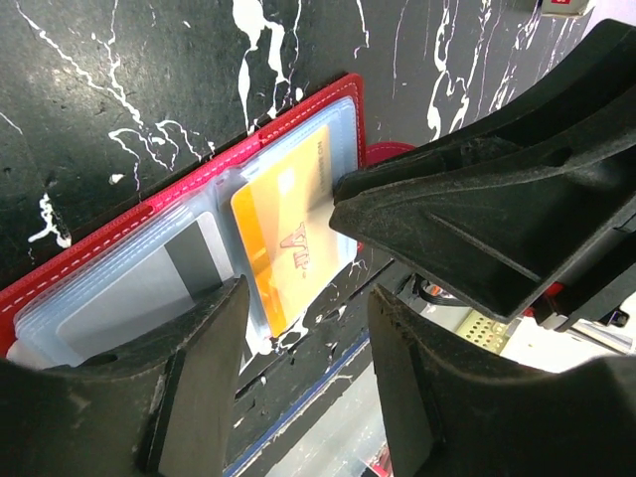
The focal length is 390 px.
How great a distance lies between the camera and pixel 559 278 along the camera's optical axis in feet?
0.462

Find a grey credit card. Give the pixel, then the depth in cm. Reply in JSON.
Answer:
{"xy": [139, 293], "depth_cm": 11.2}

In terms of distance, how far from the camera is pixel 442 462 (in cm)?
6.7

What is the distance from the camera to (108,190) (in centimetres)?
10.3

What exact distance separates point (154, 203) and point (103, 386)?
7.4 centimetres

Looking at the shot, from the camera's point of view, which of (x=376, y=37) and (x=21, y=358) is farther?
(x=376, y=37)

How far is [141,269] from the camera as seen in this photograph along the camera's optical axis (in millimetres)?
110

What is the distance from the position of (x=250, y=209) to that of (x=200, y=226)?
0.020 meters

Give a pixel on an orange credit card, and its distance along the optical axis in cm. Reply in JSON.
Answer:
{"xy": [288, 238], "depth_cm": 16.0}

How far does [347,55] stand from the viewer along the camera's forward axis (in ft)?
0.504

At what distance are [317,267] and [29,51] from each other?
136 mm

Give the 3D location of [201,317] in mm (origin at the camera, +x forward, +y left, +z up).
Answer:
(103, 29, -20)

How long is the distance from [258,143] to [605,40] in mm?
126

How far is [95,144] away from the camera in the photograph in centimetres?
9.6

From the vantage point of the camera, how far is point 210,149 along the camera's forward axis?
0.123 m

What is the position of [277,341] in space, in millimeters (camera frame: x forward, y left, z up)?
(213, 18, -55)

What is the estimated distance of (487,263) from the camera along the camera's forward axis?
152 mm

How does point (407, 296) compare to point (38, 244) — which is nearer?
point (38, 244)

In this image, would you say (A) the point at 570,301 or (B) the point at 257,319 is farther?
(B) the point at 257,319
